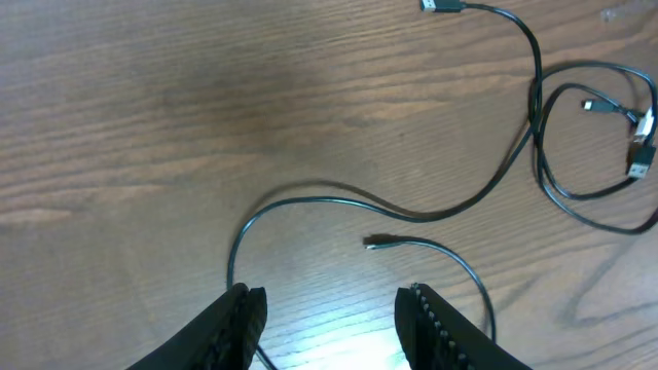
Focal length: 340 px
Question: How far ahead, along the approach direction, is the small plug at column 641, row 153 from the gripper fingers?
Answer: 23.9 cm

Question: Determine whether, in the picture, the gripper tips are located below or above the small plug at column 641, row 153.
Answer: below

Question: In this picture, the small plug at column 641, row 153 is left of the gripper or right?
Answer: right

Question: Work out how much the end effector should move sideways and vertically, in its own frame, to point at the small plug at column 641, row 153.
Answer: right 30.8 cm, down 4.4 cm

